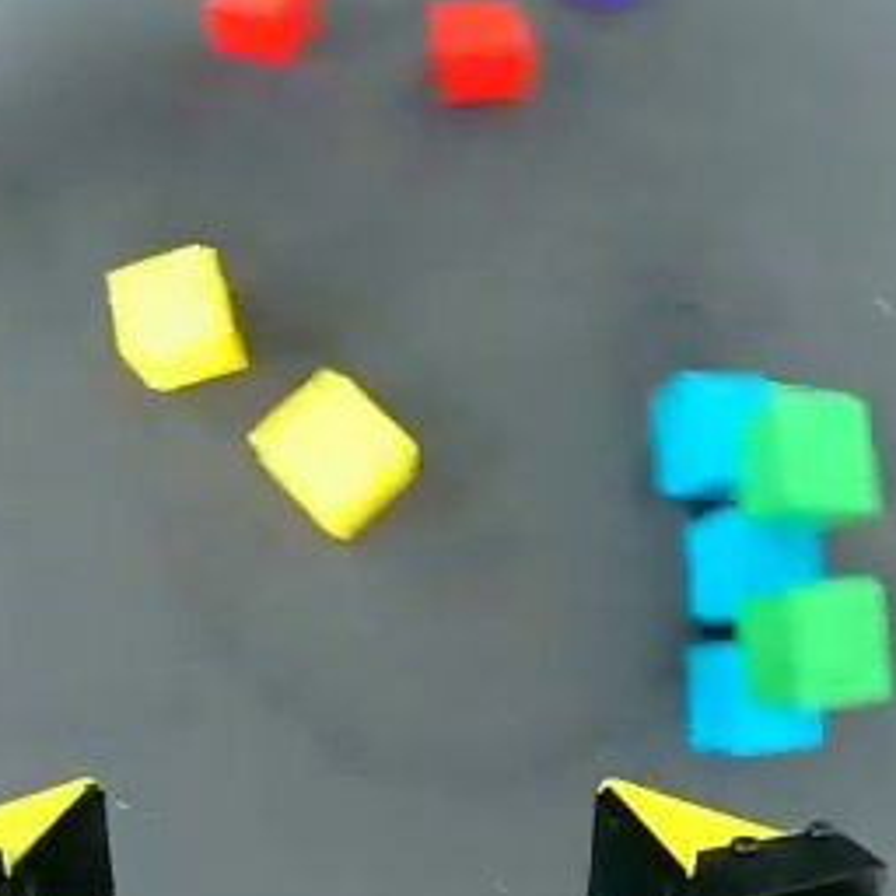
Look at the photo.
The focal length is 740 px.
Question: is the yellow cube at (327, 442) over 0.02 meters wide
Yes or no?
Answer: yes

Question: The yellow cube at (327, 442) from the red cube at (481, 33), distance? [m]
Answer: About 0.167 meters.

